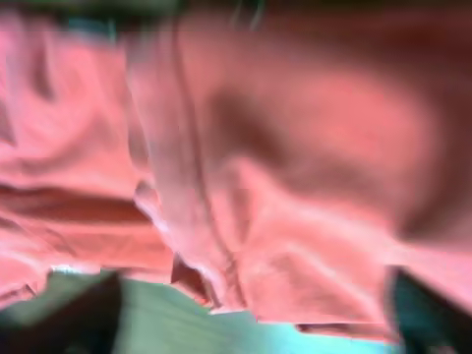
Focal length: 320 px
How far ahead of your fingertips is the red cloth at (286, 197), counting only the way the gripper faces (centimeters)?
6.4 cm
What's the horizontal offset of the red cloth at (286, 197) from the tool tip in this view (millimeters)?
right: 15 mm
